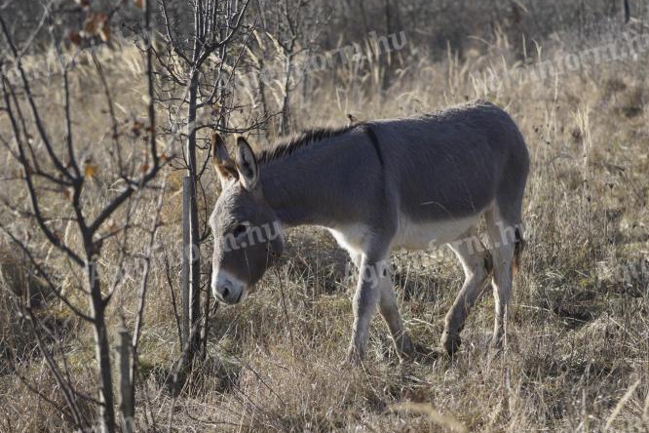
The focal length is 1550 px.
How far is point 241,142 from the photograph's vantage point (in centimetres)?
833

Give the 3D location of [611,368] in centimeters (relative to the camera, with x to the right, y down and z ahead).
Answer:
(162, 86, 879)

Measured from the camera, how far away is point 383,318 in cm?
1017

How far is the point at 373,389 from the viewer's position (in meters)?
8.35

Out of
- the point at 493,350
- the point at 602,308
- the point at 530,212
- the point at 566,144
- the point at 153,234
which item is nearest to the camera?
the point at 153,234

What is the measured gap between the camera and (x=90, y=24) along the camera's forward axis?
4.79m

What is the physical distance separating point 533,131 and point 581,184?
79.1 inches

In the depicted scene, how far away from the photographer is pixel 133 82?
16.4m

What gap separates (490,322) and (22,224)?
500 cm

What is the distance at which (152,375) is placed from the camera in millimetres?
9356

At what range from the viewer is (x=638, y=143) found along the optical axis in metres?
16.4

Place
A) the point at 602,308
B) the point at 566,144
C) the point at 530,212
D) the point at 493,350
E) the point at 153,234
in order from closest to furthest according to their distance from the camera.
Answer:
the point at 153,234 < the point at 493,350 < the point at 602,308 < the point at 530,212 < the point at 566,144

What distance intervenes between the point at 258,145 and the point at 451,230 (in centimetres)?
331

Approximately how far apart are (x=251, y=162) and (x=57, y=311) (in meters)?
3.67

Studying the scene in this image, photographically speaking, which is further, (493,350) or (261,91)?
(261,91)

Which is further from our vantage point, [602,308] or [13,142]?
[13,142]

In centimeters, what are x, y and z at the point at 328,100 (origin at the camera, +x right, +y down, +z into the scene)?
(6, -146, 1960)

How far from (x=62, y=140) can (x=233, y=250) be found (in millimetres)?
11529

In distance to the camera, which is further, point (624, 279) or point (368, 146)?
point (624, 279)

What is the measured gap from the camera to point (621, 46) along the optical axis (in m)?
21.0

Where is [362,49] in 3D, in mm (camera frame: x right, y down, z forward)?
(703, -3054, 28424)

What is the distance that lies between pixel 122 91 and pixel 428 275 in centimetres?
1204

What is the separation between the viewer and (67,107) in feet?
15.9
